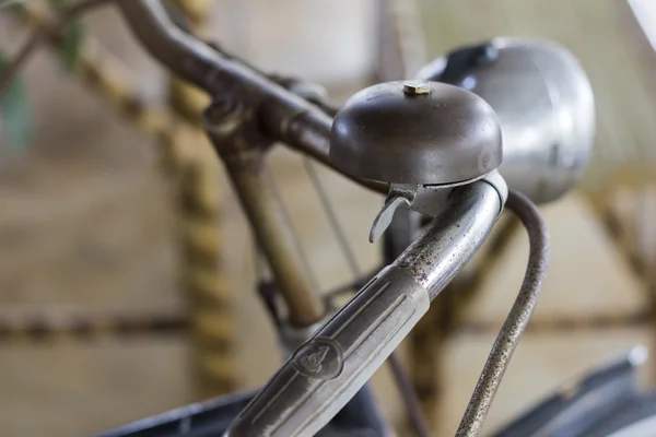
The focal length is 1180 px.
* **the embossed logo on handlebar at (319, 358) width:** 17 mm
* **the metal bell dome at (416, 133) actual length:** 60 mm
